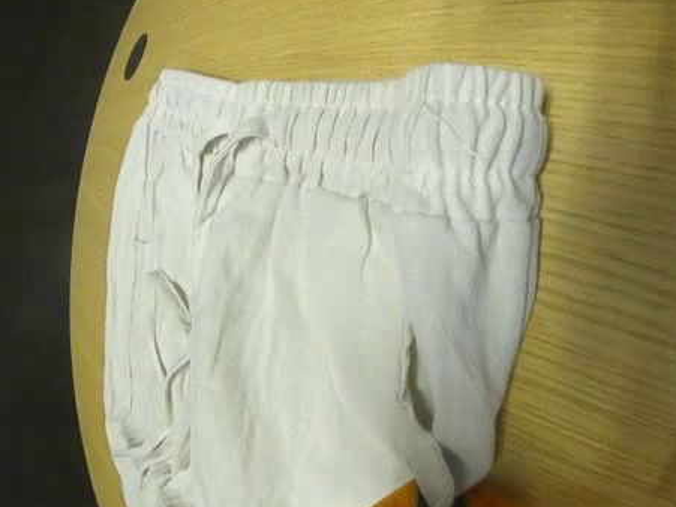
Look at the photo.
1. What's the z-distance of the point at column 349, row 149 from the camera, in centimeters? Format: JSON
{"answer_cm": 17}
2. What is the Euclidean distance between the point at column 468, row 140 and the point at column 549, row 287, in centimeters? Format: JSON
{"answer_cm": 5}
3. Would you say the point at column 62, row 311 lies more than 40 centimetres from where the camera is? Format: JSON
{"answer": true}
